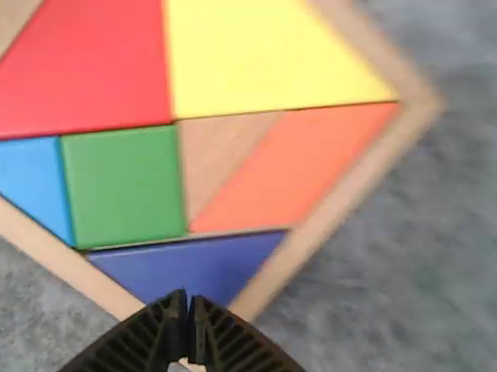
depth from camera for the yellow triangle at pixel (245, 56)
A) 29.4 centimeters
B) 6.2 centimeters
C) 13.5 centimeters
C
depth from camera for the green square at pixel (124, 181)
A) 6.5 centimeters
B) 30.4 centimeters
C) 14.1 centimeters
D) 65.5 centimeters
C
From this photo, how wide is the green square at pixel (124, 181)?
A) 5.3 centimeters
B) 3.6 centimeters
B
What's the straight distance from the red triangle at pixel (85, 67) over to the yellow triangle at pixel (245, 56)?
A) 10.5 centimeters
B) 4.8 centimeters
B
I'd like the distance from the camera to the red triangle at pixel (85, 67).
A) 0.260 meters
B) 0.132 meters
B
